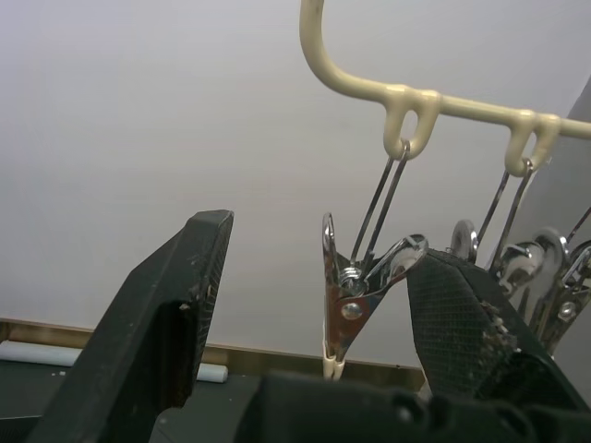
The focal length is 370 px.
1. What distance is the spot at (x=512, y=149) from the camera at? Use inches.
7.5
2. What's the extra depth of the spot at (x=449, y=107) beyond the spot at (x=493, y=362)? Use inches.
3.9
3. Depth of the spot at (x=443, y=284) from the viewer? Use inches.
3.3
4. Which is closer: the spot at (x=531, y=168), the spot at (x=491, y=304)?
spot at (x=491, y=304)
